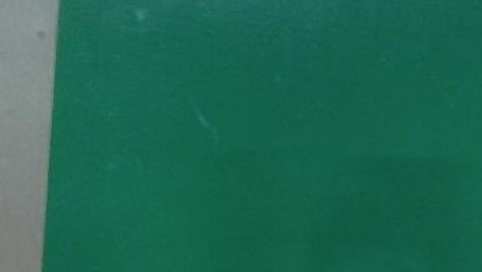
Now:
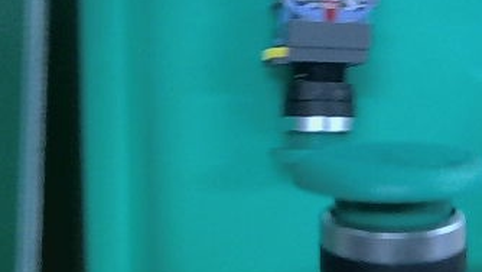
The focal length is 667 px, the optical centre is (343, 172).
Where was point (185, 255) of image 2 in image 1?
out of view
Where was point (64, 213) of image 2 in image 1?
out of view
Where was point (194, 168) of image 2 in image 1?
out of view
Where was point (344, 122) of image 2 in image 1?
out of view
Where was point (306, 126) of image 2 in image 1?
out of view
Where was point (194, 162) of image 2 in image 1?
out of view
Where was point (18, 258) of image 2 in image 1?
out of view
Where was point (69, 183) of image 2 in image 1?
out of view
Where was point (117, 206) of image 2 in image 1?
out of view
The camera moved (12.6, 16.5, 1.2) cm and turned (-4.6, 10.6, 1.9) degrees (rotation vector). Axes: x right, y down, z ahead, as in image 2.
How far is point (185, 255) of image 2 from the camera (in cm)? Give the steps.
In image 1: out of view, so can't triangulate
Depth ≈ 27.3 cm
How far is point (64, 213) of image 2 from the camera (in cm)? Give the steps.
In image 1: out of view, so can't triangulate
Depth ≈ 25.1 cm
